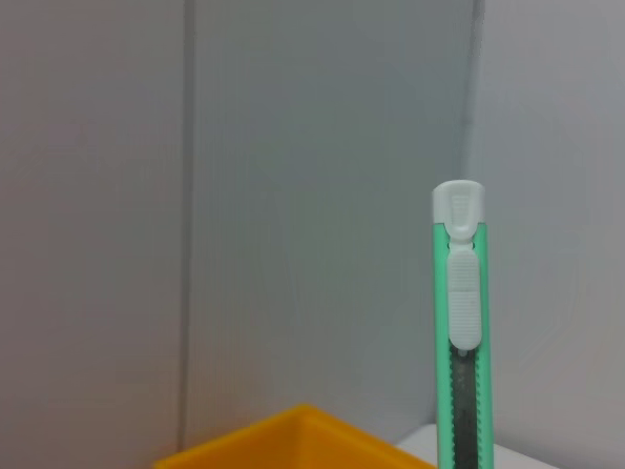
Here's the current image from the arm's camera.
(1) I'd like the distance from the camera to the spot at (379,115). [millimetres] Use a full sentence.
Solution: In this image, the depth of the spot at (379,115) is roughly 570 mm.
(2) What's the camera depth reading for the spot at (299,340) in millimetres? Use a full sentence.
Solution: The spot at (299,340) has a depth from the camera of 523 mm.
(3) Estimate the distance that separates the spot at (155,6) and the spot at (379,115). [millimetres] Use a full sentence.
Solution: From the spot at (155,6) to the spot at (379,115) it is 250 mm.
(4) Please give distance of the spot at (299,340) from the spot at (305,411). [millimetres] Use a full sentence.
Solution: A string stretched from the spot at (299,340) to the spot at (305,411) would measure 64 mm.
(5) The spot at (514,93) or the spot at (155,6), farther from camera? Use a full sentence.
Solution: Of the two, the spot at (514,93) and the spot at (155,6), the farther is the spot at (514,93).
